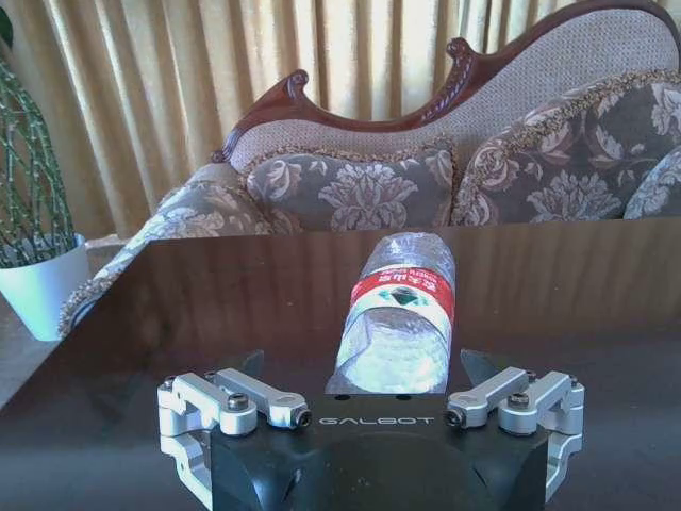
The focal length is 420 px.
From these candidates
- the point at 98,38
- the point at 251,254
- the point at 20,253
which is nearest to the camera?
the point at 251,254

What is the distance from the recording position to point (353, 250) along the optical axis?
0.420 meters

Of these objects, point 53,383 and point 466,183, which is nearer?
point 53,383

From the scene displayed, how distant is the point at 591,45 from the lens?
1389 mm

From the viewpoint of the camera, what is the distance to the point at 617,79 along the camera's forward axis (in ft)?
4.143

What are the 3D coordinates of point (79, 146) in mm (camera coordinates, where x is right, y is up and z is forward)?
(-1275, 555, 2017)

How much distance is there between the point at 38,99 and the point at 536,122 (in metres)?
2.105

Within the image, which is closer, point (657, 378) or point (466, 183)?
point (657, 378)

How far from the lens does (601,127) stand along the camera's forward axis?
1.279 m

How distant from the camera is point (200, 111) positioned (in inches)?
79.30

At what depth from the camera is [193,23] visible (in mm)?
1834

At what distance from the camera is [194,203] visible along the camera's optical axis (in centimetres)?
116.8

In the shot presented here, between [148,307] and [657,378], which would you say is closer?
[657,378]

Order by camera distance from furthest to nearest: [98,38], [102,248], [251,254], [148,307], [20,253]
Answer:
[102,248], [98,38], [20,253], [251,254], [148,307]

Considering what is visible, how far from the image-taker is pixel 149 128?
79.02 inches

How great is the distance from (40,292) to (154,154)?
0.859 m

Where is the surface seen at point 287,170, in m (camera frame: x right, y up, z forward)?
(-0.169, 0.280, 1.305)

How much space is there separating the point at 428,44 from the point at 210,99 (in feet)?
3.423

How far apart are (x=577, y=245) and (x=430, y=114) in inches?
48.74

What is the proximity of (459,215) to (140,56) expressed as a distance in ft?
5.185

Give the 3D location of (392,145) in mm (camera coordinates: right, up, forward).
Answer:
(176, 406, 1474)

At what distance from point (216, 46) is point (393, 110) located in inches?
33.90

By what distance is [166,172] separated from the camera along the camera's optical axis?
211.7 cm
